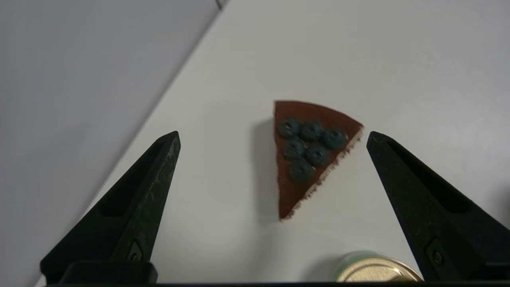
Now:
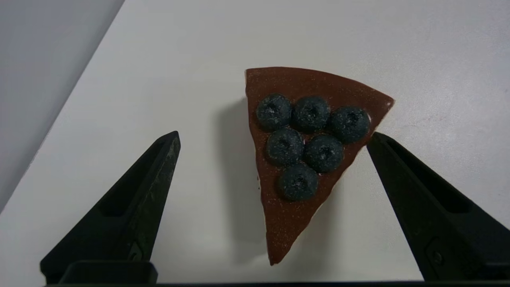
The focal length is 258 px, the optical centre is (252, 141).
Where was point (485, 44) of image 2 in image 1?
[443, 92]
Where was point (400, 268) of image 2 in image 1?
[369, 240]
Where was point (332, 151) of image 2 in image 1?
[321, 153]
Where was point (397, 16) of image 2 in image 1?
[384, 67]
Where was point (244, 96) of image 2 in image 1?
[272, 117]
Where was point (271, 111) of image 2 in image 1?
[288, 127]
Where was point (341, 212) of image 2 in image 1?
[331, 199]
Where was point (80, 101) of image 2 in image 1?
[161, 109]
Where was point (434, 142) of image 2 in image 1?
hidden
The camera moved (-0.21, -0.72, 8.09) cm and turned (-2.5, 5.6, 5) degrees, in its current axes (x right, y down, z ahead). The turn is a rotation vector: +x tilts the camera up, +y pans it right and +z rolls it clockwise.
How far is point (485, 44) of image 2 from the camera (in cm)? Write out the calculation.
In image 1: (443, 92)
Lens distortion: small
Without the rotation = (443, 92) rotated by (2.5, -5.6, -5) degrees = (403, 69)
Shift in x = 403 - 485 = -82 px
Pixels from centre = 403 - 252 = 151 px
Depth = (focal length × move right - pixels from centre × move ahead) / shift = (258 × (-0.21) - 151 × 8.09) / (-82) = (-54.18 - 1221.59) / (-82) = -1275.77 / (-82) = 15.6 cm
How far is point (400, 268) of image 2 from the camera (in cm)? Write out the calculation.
In image 1: (369, 240)
Lens distortion: small
Without the rotation = (369, 240) rotated by (2.5, -5.6, -5) degrees = (346, 215)
Shift in x = 346 - 400 = -54 px
Pixels from centre = 346 - 252 = 94 px
Depth = (focal length × move right - pixels from centre × move ahead) / shift = (258 × (-0.21) - 94 × 8.09) / (-54) = (-54.18 - 760.46) / (-54) = -814.64 / (-54) = 15.1 cm
